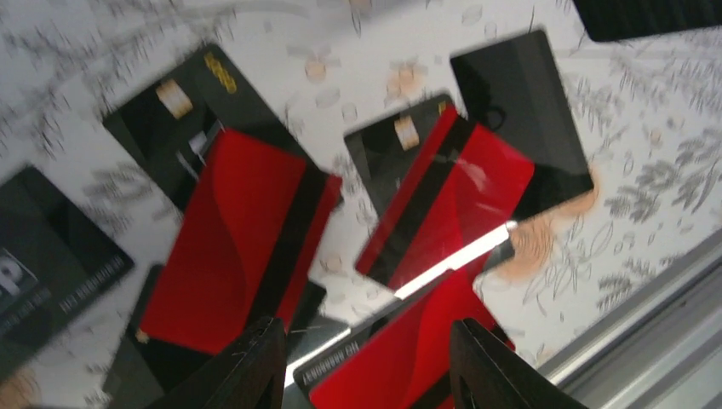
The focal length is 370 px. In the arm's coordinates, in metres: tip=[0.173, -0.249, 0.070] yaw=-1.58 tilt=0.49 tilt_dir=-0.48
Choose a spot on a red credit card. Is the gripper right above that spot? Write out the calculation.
Red credit card: at (234, 276)
Where the gripper would land: (334, 283)
Offset right in the picture ≈ -0.041 m
Offset up in the picture ≈ 0.006 m
Picture right, in the arm's axes = (cos(yaw), sin(yaw)) = (cos(-1.58), sin(-1.58)) = (-0.009, -1.000)
Picture up, in the arm's axes = (-sin(yaw), cos(yaw)) = (1.000, -0.009)
Move = offset right * picture right + offset up * picture up = -0.041 * (-0.009, -1.000) + 0.006 * (1.000, -0.009) = (0.006, 0.041) m
Target = tip + move = (0.173, -0.249) + (0.006, 0.041) = (0.179, -0.208) m
Distance to move = sqrt(0.006^2 + 0.041^2) = 0.041 m
Lined up (within 0.02 m)? 0.041 >= 0.02, so no
